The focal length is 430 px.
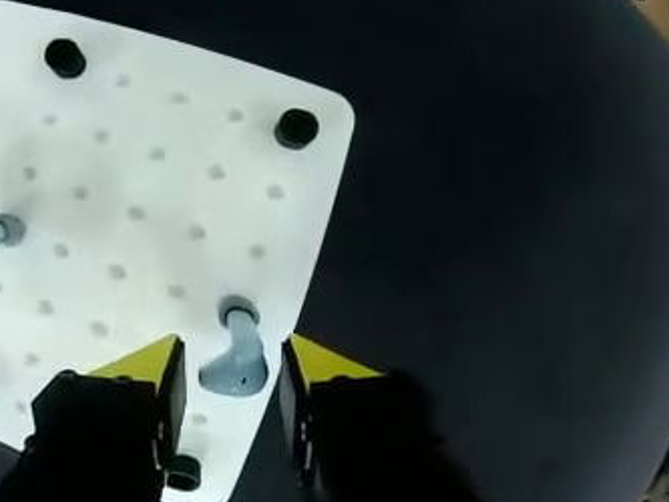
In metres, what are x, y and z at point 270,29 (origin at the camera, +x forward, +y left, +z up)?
(0.140, 0.021, 0.081)

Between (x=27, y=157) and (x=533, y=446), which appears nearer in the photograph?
(x=27, y=157)

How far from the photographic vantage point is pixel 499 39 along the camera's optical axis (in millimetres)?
172

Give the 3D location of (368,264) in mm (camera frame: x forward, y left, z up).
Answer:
(153, -12, -5)

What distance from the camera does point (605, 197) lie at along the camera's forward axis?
0.640 feet

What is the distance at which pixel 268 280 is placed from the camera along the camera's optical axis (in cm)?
13.8

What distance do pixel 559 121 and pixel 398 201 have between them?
10.3 cm

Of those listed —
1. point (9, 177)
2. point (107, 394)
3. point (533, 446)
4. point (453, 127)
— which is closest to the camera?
point (107, 394)

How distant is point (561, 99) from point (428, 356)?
0.457 feet

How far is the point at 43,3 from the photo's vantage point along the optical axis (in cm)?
11.2

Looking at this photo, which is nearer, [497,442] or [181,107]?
[181,107]

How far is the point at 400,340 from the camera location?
0.159 m

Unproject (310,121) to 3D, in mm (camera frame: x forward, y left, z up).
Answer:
(128, 7, 40)

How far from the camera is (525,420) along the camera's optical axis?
0.183 metres

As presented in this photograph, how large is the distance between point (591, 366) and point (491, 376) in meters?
0.077

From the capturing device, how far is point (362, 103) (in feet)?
0.496

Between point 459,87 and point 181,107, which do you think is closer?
point 181,107

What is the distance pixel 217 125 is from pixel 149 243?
0.147ft

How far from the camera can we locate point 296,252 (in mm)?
141

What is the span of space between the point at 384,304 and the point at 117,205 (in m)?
0.099

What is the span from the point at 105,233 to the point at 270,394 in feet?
0.254

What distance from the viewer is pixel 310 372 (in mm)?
105

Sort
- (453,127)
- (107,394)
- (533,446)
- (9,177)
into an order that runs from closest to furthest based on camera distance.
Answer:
(107,394), (9,177), (453,127), (533,446)
